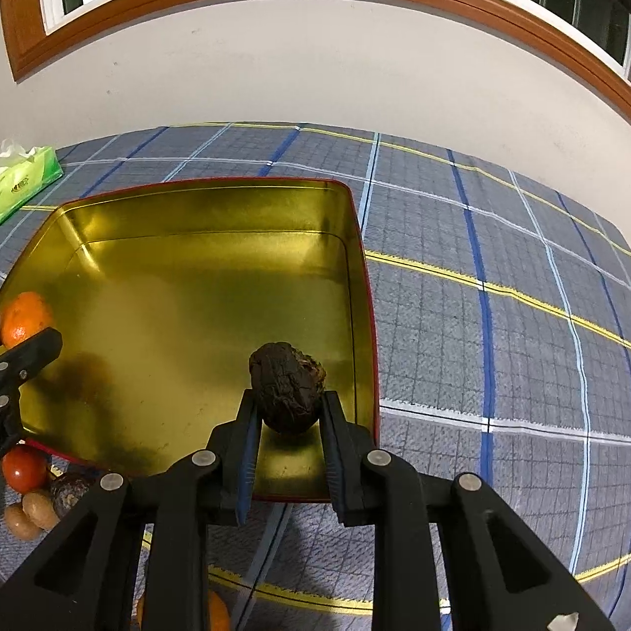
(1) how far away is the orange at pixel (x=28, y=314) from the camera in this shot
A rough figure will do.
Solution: Approx. 0.12 metres
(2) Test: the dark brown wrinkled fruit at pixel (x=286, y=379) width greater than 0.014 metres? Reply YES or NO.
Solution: YES
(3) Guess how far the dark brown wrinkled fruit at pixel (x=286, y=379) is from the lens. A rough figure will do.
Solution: Approx. 0.11 metres
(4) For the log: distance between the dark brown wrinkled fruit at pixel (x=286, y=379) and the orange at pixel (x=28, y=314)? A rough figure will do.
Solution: Approx. 0.15 metres
